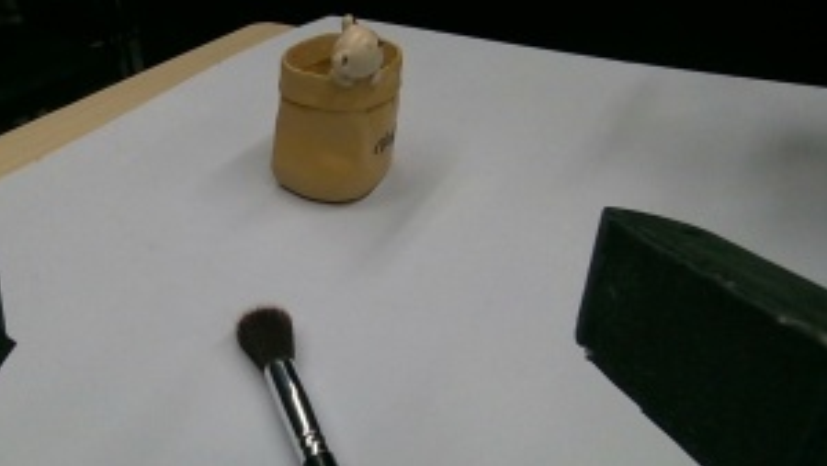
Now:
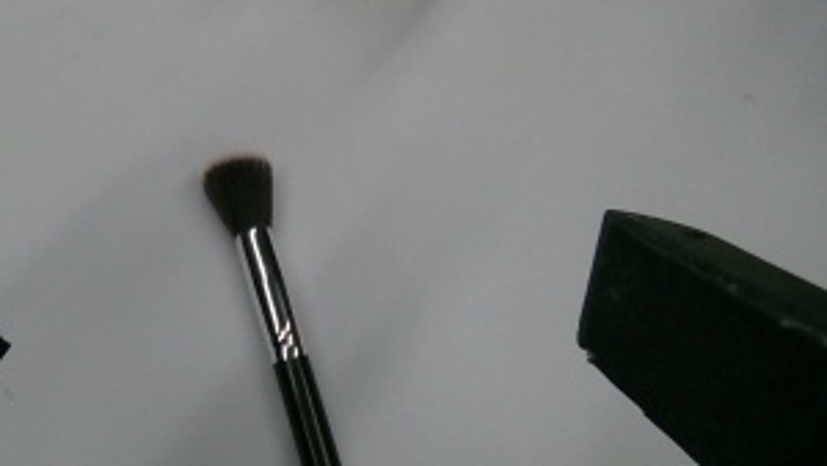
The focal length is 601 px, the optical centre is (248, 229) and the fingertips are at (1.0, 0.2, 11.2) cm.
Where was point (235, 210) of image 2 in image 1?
[263, 346]
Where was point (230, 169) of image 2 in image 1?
[257, 315]
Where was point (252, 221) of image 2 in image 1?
[277, 354]
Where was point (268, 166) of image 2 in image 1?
[289, 318]
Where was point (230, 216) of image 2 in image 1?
[259, 351]
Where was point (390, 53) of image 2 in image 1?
[382, 247]
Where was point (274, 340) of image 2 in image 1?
[301, 442]
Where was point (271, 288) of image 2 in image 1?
[297, 399]
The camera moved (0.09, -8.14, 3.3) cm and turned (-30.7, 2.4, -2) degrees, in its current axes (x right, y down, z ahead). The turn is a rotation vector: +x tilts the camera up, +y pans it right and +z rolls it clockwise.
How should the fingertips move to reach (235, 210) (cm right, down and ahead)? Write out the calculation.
In image 1: (263, 346)
Lens distortion: small
With the camera's turn undone = (263, 346) rotated by (30.7, -2.4, 2) degrees = (239, 14)
Disparity in y = 14 - 210 = -196 px
Pixels from centre = 14 - 229 = -215 px
Depth = (focal length * move down - pixels from centre * move ahead) / disparity = (601 * (-8.14) - (-215) * 3.3) / (-196) = (-4892.14 - (-709.5)) / (-196) = -4182.64 / (-196) = 21.3 cm
Right of the camera = (x - centre x) * depth / focal length = (235 - 248) * 21.3 / 601 = -0.5 cm
Down from the camera = (y - centre y) * depth / focal length = (210 - 229) * 21.3 / 601 = -0.7 cm
From the fingertips = (right, down, depth) - fingertips = (-0.5, -0.7, 21.3) - (1.0, 0.2, 11.2) = (-1.5, -0.9, 10.1) cm
Between the fingers? no
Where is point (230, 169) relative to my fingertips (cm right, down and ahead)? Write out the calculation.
In image 1: (257, 315)
Lens distortion: small
With the camera's turn undone = (257, 315) rotated by (30.7, -2.4, 2) degrees = (234, -21)
Disparity in y = -21 - 169 = -190 px
Pixels from centre = -21 - 229 = -250 px
Depth = (focal length * move down - pixels from centre * move ahead) / disparity = (601 * (-8.14) - (-250) * 3.3) / (-190) = (-4892.14 - (-825)) / (-190) = -4067.14 / (-190) = 21.4 cm
Right of the camera = (x - centre x) * depth / focal length = (230 - 248) * 21.4 / 601 = -0.6 cm
Down from the camera = (y - centre y) * depth / focal length = (169 - 229) * 21.4 / 601 = -2.1 cm
From the fingertips = (right, down, depth) - fingertips = (-0.6, -2.1, 21.4) - (1.0, 0.2, 11.2) = (-1.6, -2.3, 10.2) cm
Between the fingers? no
